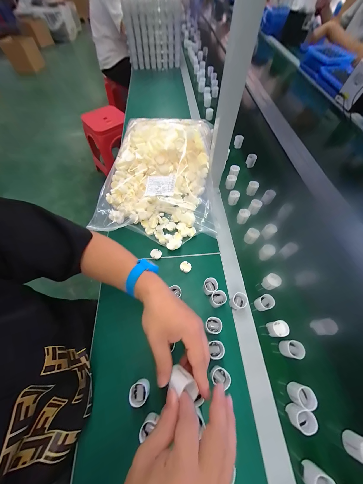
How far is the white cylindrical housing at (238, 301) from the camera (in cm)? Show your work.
Edges: (229, 301), (248, 301)
Physical span ≈ 4.1 cm
Span in pixels = 248 - 229 = 19 px
Focal length ≈ 170 px
Distance = focal length · physical span / span in pixels = 170 · 4.1 / 19 = 36.7 cm
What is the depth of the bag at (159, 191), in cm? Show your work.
Edges: (170, 118), (170, 250)
Physical span ≈ 37.9 cm
Span in pixels = 250 - 118 = 132 px
Distance = focal length · physical span / span in pixels = 170 · 37.9 / 132 = 48.8 cm
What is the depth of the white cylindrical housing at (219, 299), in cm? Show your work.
Edges: (218, 290), (218, 307)
Physical span ≈ 3.8 cm
Span in pixels = 307 - 290 = 17 px
Distance = focal length · physical span / span in pixels = 170 · 3.8 / 17 = 38.0 cm
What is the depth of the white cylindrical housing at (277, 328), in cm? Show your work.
Edges: (266, 328), (289, 328)
Physical span ≈ 4.7 cm
Span in pixels = 289 - 266 = 23 px
Distance = focal length · physical span / span in pixels = 170 · 4.7 / 23 = 34.7 cm
